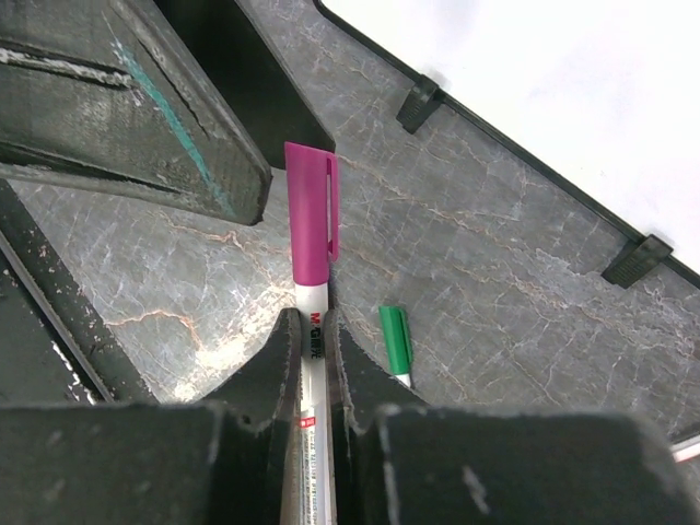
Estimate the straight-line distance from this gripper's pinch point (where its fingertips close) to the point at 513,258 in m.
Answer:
0.179

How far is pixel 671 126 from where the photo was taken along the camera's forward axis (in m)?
0.229

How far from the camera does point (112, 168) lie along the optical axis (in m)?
0.096

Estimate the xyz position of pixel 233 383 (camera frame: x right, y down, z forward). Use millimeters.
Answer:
(-22, 23, 87)

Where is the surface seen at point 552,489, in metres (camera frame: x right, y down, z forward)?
(0.013, 0.015, 0.031)

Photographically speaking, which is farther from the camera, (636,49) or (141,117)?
(636,49)

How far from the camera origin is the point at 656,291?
0.905ft

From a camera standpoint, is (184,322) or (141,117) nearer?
(141,117)

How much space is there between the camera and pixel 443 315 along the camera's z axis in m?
0.291

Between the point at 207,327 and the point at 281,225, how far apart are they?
0.085m

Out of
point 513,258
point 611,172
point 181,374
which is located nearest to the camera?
point 611,172

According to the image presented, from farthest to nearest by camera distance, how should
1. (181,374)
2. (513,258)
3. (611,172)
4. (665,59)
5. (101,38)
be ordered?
(181,374), (513,258), (611,172), (665,59), (101,38)

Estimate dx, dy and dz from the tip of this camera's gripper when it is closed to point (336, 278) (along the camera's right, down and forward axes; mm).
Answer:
(1, -7, 155)

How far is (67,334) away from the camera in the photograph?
33.1 centimetres

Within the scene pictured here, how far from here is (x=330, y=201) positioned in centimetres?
14.0

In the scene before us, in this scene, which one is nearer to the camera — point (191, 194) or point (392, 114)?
point (191, 194)

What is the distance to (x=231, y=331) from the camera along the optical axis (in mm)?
310

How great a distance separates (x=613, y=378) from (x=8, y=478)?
30.0cm

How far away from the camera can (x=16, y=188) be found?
1.166 feet

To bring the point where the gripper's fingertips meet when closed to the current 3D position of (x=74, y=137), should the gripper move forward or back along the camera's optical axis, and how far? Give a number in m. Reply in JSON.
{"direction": "back", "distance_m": 0.054}

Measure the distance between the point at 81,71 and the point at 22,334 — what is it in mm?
318

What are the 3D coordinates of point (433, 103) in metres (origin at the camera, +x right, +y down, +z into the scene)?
(0.051, -0.098, 0.295)

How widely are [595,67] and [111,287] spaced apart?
326 millimetres

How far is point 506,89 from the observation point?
10.46 inches

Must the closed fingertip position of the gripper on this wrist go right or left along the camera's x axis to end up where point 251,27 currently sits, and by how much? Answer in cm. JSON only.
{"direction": "left", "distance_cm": 1.9}

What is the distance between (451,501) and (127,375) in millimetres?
336

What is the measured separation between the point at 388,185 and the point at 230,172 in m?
0.225
